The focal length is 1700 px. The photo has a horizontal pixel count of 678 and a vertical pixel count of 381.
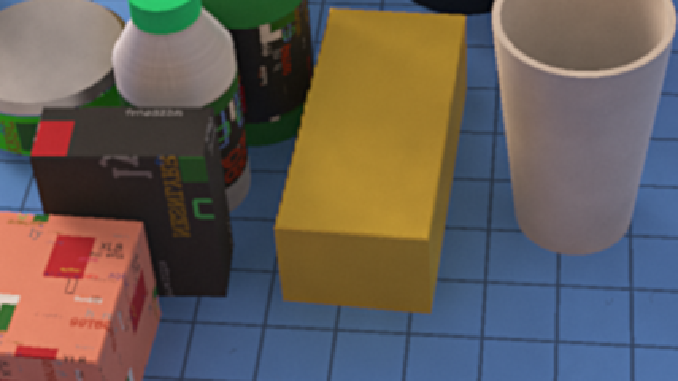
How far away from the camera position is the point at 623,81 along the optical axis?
65.3cm

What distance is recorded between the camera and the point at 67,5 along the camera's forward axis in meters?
0.820

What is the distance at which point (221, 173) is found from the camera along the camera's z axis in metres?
0.712

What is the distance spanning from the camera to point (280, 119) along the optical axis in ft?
2.577

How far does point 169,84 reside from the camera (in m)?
0.703

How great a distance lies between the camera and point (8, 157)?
79.9 centimetres

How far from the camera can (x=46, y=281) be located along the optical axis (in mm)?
663

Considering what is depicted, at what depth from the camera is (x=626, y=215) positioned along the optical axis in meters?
0.730

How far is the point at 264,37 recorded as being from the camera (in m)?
0.747
